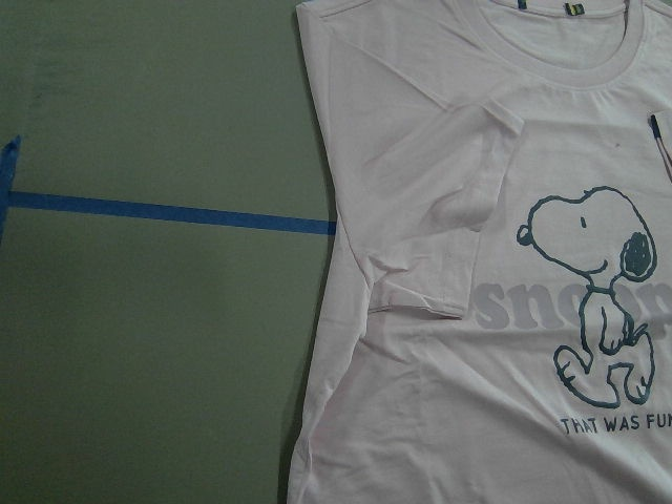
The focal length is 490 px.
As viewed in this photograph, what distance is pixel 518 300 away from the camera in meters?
0.360

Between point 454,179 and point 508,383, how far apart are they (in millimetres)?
154

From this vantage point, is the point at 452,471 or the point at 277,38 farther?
the point at 277,38

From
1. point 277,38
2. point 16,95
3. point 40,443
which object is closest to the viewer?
point 40,443

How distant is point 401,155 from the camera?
36.6 cm

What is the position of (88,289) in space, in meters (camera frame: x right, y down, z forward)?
(-0.154, 0.021, 0.303)

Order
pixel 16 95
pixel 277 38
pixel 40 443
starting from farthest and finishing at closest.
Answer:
pixel 277 38, pixel 16 95, pixel 40 443

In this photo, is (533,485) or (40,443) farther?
(533,485)

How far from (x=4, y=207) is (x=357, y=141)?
236 mm

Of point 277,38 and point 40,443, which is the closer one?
point 40,443

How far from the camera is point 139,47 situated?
343mm

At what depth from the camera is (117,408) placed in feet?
0.957

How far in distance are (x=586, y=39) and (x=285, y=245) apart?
1.074 feet

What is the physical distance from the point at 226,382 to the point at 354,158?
180mm

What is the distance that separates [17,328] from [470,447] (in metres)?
0.296

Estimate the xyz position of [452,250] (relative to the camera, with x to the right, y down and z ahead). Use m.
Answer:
(0.084, -0.003, 0.357)

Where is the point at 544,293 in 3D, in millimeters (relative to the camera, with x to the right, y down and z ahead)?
(156, 29, 366)

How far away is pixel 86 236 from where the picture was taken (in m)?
0.310

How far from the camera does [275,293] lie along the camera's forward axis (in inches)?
12.81

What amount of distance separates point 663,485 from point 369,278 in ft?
0.851

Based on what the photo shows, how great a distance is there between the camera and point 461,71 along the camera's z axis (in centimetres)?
39.4

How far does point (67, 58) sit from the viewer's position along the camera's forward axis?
33.1cm

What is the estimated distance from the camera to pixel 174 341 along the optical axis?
0.306m
